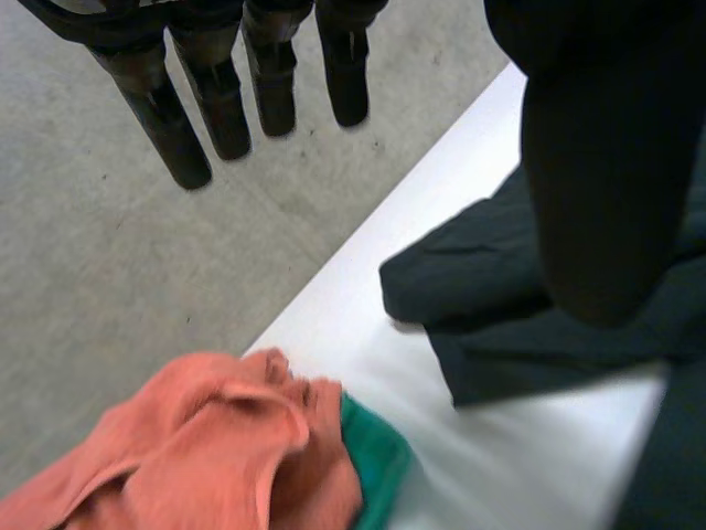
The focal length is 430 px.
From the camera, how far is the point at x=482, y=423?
0.275 m
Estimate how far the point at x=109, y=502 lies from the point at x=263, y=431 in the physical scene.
0.135 m
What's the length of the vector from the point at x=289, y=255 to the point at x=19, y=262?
0.361 m
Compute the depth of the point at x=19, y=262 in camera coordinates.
0.554 m
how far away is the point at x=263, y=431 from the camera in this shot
0.273 m
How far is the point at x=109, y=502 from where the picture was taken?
0.304 m
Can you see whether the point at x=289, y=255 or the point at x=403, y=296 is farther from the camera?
the point at x=289, y=255
